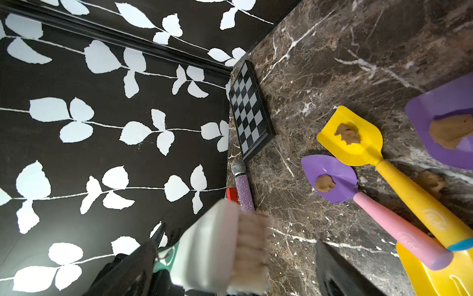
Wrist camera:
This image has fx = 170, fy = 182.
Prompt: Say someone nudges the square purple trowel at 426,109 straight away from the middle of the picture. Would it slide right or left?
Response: Right.

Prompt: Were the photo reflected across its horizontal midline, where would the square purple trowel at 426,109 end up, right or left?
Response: Right.

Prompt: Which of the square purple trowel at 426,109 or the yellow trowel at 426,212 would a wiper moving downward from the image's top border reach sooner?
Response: The square purple trowel.

